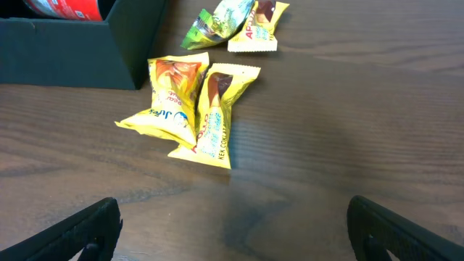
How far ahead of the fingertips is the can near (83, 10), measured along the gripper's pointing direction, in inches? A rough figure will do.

6 in

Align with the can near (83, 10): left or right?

Left

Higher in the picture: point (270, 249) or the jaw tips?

The jaw tips

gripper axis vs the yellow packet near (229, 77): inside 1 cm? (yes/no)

No

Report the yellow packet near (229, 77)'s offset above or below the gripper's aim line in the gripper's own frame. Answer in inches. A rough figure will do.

1 in up

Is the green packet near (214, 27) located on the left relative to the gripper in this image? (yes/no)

Yes

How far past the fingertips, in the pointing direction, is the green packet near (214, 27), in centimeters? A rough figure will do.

21 cm

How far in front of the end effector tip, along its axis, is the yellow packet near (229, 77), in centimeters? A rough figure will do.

15 cm

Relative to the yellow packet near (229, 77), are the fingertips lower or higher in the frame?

Lower

